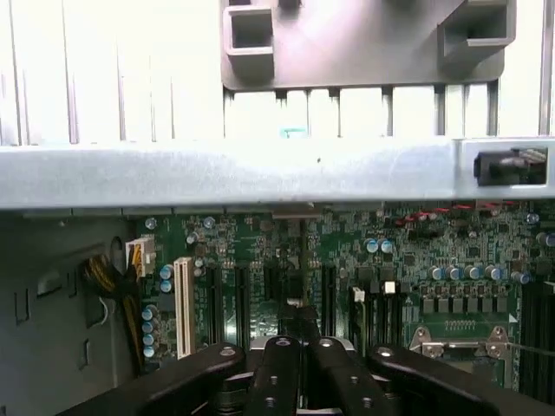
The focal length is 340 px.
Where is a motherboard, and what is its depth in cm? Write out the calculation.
Position in the image: (428, 277)
Edge pixels: (142, 295), (522, 295)
Size in the image = 522 − 142 = 380 px
Actual size ≈ 27.5 cm
Depth = focal length × actual size ÷ size in the image = 340 × 27.5 ÷ 380 = 24.6 cm
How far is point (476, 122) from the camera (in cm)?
25.8
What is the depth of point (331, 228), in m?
0.243
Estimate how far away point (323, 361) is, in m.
0.098
